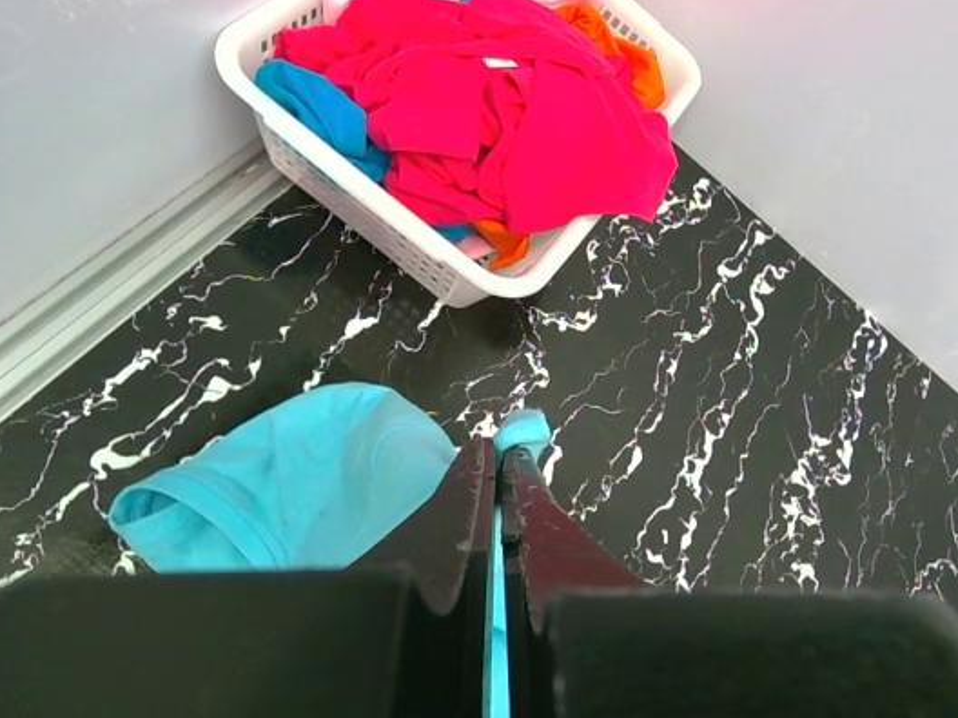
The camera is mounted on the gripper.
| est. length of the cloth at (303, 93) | 9.7 cm. |
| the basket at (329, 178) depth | 47.7 cm. |
